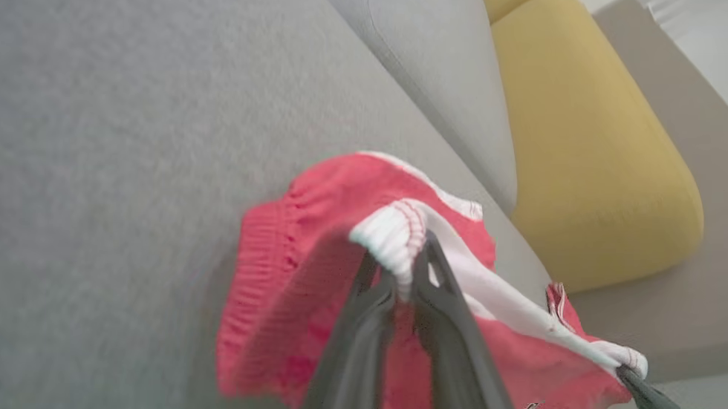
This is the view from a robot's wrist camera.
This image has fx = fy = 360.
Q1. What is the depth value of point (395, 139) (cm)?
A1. Approx. 33.4 cm.

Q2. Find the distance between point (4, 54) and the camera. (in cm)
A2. Approx. 13.9 cm.

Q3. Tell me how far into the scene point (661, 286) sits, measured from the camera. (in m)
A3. Approx. 0.806 m.

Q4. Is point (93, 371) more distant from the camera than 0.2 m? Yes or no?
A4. No.

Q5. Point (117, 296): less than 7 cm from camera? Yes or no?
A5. No.

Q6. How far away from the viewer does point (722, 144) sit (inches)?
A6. Approx. 34.7 in.

